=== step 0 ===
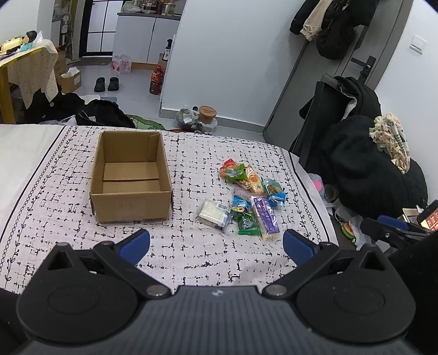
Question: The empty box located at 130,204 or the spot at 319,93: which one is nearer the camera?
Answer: the empty box located at 130,204

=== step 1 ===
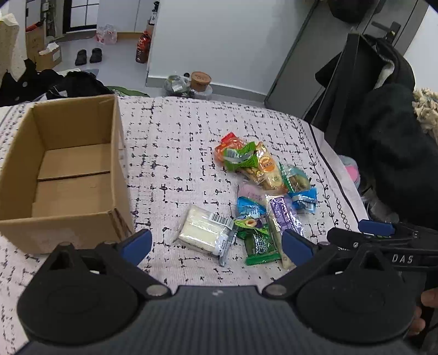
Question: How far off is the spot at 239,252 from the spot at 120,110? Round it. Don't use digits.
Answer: fourteen inches

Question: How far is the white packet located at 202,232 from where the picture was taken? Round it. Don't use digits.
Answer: ten inches

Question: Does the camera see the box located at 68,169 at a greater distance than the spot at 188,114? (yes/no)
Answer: no

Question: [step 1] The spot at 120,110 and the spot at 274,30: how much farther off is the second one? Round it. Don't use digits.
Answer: twenty-seven inches

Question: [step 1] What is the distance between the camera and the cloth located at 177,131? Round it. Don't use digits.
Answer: fifteen inches

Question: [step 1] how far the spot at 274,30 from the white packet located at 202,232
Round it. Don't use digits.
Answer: fifty-six inches

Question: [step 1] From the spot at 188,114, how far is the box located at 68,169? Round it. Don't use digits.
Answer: eleven inches

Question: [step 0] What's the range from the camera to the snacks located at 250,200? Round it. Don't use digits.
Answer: twenty inches

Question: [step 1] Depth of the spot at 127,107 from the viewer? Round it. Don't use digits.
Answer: fifteen inches

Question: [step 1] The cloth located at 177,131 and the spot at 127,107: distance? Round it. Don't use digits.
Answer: five inches

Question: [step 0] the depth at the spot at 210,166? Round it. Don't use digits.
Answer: twenty-three inches

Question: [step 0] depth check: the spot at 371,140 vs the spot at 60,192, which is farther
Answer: the spot at 371,140

